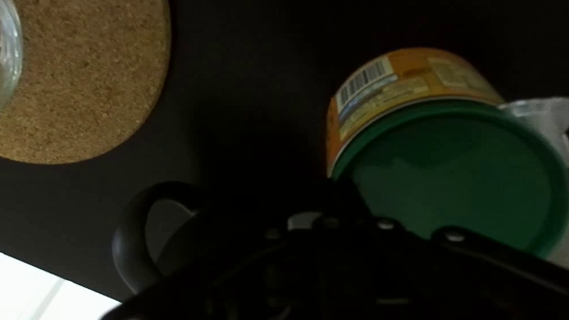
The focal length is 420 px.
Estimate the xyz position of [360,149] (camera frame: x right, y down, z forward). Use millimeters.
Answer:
(28, -4, 159)

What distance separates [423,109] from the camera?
0.152 m

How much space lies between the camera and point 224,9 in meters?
0.204

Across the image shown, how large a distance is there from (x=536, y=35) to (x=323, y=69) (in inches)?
3.88

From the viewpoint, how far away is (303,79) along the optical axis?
22.2 centimetres

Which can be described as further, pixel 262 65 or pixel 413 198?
pixel 262 65

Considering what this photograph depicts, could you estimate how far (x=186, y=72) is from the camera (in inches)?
8.74

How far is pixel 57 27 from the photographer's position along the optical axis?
0.205 m

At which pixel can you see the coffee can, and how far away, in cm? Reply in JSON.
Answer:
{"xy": [418, 76], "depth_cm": 17.4}

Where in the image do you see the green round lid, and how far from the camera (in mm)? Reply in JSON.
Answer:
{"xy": [458, 171], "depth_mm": 160}

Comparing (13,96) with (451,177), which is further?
(13,96)

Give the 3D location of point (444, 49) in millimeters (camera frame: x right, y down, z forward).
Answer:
(77, -53, 210)

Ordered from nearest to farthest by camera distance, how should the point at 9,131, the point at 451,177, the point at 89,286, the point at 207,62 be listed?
the point at 451,177, the point at 207,62, the point at 9,131, the point at 89,286

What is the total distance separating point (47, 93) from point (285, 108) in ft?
0.436

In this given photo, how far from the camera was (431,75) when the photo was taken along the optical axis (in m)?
0.172

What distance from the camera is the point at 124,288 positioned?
32.2 centimetres

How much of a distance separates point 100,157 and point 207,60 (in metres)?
0.097

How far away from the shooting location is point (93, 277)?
1.045 ft

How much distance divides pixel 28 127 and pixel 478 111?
234mm
